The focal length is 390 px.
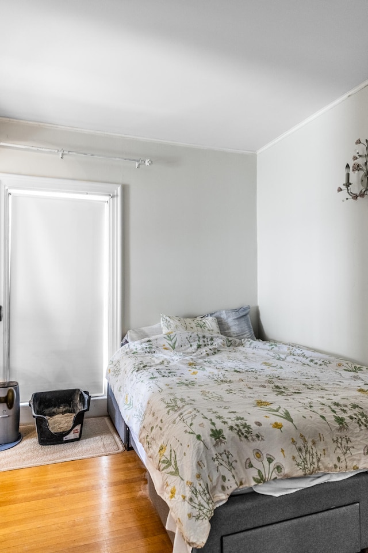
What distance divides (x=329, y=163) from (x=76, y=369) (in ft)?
8.99

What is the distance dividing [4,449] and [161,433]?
65.6 inches

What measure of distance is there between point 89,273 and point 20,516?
1987 millimetres

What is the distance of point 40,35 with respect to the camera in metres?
2.17

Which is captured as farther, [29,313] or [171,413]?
[29,313]

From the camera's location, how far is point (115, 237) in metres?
3.57

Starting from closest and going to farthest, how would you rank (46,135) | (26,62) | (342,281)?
(26,62)
(342,281)
(46,135)

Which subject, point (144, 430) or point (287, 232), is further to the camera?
point (287, 232)

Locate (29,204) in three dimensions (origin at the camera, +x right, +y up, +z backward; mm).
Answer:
(-1339, 621, -3391)

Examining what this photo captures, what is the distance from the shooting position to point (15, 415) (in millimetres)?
2928

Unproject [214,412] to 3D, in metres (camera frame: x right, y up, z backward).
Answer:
(0.13, -0.58, -1.67)

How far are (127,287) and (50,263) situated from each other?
0.70 meters

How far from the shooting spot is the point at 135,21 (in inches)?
80.7

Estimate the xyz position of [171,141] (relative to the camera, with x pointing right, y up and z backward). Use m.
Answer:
(-0.13, 1.31, -3.79)

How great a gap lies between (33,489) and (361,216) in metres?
2.74

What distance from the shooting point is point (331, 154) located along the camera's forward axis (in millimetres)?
3018

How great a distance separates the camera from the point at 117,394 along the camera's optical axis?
113 inches

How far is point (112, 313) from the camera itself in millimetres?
3533

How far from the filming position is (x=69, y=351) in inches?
137

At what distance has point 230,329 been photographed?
3686mm

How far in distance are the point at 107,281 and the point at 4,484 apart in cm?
176

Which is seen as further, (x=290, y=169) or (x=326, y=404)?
(x=290, y=169)

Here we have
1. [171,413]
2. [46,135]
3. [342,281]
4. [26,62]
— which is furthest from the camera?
[46,135]
